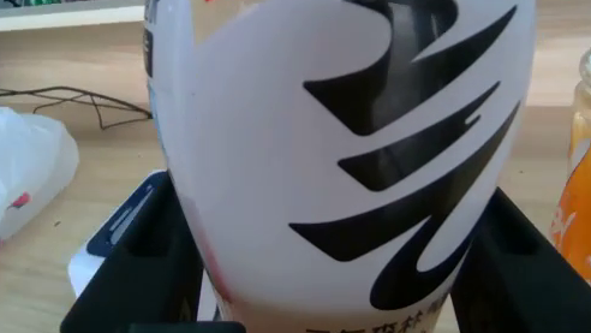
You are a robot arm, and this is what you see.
Q: Find the real distance, not the image one, between the spot at pixel column 406, row 140 and the bottle at column 340, row 142. Give it in cm. No need to be exact. Reply in plain English.
A: The direct distance between the spot at pixel column 406, row 140 and the bottle at column 340, row 142 works out to 1cm.
Q: Find the real distance, not the image one, between the spot at pixel column 237, row 292 and the spot at pixel column 428, row 287. Give it in cm. No need to be exact. Reply in plain English.
A: The direct distance between the spot at pixel column 237, row 292 and the spot at pixel column 428, row 287 works out to 4cm.
Q: Find the real distance, not the image one, between the spot at pixel column 60, row 141 and the spot at pixel column 383, row 281. Give it in cm. No need to be exact. Reply in plain English.
A: The direct distance between the spot at pixel column 60, row 141 and the spot at pixel column 383, row 281 works out to 47cm.
